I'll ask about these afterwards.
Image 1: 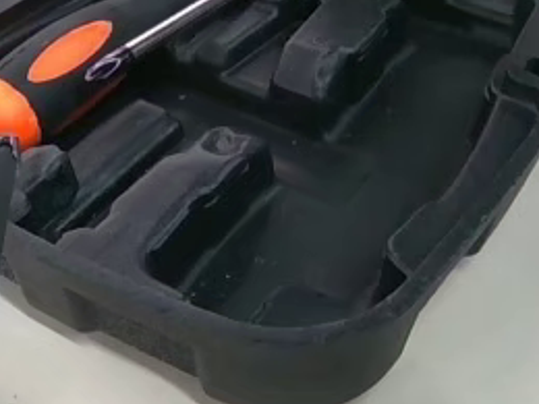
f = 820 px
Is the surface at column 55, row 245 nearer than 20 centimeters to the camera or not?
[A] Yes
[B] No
A
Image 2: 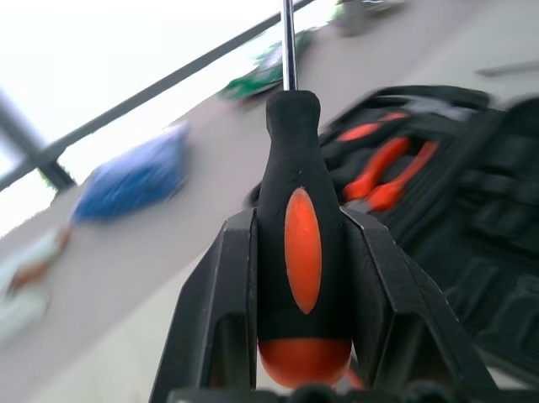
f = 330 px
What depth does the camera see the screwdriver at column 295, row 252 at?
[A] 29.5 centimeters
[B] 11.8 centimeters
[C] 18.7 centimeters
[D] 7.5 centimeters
D
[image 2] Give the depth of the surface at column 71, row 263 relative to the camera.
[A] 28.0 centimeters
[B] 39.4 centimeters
B
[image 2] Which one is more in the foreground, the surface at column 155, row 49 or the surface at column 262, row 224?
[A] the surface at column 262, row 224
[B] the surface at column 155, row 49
A
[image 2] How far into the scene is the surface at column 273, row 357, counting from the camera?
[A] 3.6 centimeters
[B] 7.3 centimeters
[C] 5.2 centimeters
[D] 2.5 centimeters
B
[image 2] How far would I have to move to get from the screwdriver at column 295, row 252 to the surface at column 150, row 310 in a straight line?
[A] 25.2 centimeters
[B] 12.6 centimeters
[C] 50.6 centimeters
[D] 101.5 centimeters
A
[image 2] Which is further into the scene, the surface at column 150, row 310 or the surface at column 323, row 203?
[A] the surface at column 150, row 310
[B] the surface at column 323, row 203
A
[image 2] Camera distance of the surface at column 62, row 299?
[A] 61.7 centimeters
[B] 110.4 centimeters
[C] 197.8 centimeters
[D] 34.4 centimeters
D
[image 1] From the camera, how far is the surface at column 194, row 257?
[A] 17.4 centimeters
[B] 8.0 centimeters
A
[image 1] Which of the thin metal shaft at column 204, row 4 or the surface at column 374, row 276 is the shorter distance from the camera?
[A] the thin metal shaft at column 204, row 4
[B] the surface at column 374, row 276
B
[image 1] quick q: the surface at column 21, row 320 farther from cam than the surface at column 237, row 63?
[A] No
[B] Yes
A
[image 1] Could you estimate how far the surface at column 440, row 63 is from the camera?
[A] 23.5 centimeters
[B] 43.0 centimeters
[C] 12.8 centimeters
A
